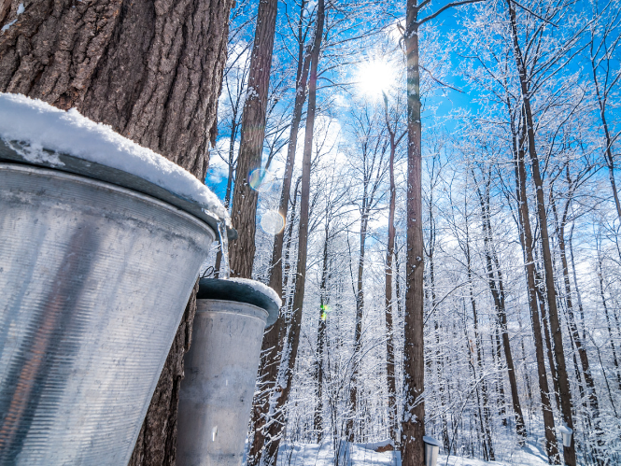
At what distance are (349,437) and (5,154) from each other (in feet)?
42.2

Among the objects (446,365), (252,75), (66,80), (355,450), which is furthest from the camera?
(446,365)

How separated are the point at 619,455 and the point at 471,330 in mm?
4717

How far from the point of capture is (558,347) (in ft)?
19.6

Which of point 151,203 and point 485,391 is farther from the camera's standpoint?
point 485,391

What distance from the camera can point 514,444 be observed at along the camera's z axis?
1194cm

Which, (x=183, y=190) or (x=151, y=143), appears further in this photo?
(x=151, y=143)

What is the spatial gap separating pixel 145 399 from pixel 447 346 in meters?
14.1

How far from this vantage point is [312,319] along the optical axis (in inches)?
581

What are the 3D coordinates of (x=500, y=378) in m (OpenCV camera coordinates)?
(8.45, 6.47, 14.19)

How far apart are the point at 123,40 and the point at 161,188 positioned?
2.58 ft

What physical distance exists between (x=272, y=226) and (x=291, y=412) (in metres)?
4.99

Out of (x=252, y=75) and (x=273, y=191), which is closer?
(x=252, y=75)

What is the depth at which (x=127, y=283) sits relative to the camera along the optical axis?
0.76 meters

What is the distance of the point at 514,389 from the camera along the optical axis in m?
11.7

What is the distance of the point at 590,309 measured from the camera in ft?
46.8

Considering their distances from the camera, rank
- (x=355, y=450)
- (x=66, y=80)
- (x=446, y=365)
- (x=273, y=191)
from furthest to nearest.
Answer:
(x=446, y=365) > (x=273, y=191) > (x=355, y=450) > (x=66, y=80)

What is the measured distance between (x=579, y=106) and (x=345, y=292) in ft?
37.9

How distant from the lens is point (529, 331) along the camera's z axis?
13022 mm

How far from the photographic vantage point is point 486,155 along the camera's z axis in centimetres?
1118

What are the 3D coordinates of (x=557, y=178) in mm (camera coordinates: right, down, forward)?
(7645, -1665, 9701)

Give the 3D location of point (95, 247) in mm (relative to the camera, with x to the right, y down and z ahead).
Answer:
(-436, 29, 728)

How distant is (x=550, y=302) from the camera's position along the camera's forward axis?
597cm
